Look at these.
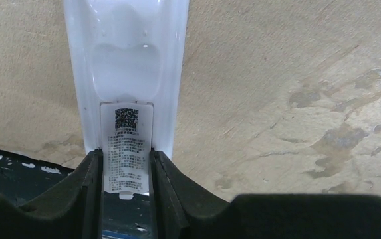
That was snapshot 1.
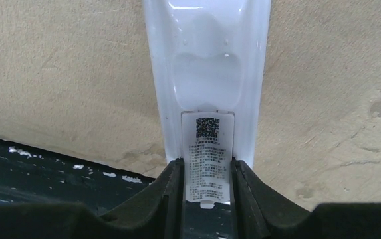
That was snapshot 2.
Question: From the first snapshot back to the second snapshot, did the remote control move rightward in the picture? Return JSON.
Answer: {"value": "yes"}

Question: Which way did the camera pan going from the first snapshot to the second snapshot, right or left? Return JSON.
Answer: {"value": "left"}

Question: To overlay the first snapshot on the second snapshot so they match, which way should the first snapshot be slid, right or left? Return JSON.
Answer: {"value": "right"}

